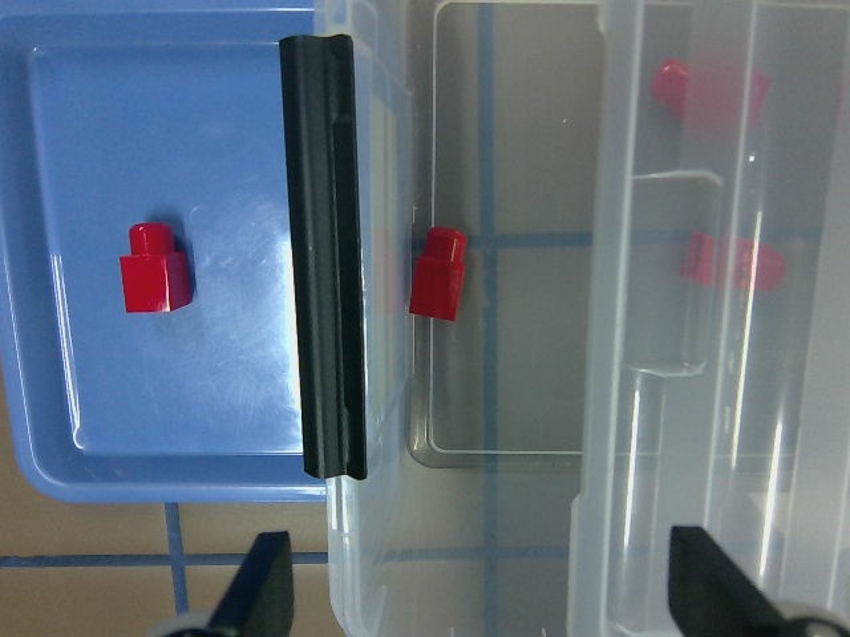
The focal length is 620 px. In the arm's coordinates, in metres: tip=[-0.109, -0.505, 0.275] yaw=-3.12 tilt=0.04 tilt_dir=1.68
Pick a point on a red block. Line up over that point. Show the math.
Red block: pixel (154, 272)
Where the gripper would land: (447, 343)
Offset right in the image ≈ -0.187 m
Offset up in the image ≈ 0.056 m
Image right, in the arm's axes = (cos(yaw), sin(yaw)) = (cos(-3.12), sin(-3.12)) = (-1.000, -0.022)
Image up, in the arm's axes = (-sin(yaw), cos(yaw)) = (0.022, -1.000)
Move = offset right · image right + offset up · image up = -0.187 · (-1.000, -0.022) + 0.056 · (0.022, -1.000) = (0.188, -0.052) m
Goal = tip + move = (-0.109, -0.505) + (0.188, -0.052) = (0.079, -0.557) m
Length of the move = √(0.188² + (-0.052)²) = 0.195 m
Lined up before moving (within 0.02 m)? 0.195 ≥ 0.02, so no
